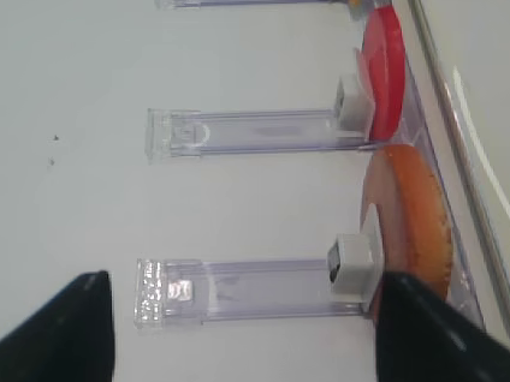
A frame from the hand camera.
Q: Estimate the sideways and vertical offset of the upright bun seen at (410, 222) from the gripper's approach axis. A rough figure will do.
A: 7cm to the right, 5cm down
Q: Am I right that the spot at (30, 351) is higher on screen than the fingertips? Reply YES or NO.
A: NO
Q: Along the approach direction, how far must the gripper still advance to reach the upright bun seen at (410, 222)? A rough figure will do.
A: 12cm
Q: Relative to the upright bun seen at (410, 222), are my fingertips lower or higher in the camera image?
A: lower
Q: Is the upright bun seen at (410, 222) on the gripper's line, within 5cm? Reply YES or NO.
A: NO
